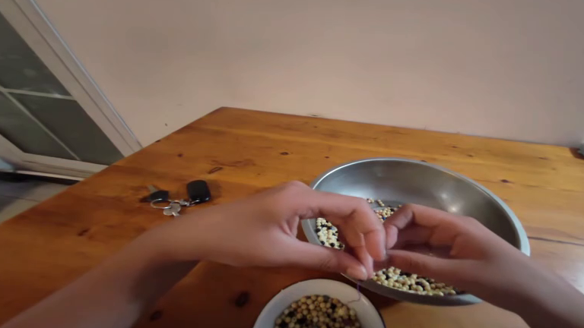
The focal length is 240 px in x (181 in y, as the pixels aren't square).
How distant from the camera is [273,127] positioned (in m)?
0.604

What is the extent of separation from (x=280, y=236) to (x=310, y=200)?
3.0cm

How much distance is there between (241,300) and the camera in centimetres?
26.3

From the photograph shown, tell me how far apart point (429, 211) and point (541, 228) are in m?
0.334

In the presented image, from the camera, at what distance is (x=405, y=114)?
1.905ft

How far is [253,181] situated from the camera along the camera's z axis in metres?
0.424

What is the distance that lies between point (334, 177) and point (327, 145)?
8.42 inches

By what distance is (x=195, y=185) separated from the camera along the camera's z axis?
1.377 ft

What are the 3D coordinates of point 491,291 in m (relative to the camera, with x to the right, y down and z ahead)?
(0.111, 0.095, 0.114)

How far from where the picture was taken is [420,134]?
0.555 m

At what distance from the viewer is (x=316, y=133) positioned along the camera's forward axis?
0.580m

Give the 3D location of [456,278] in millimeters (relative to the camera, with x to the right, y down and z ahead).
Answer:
(97, 91, 125)

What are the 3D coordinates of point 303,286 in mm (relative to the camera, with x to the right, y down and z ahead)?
(12, 161, 234)

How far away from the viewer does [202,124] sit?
24.52 inches

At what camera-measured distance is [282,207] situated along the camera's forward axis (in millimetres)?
132
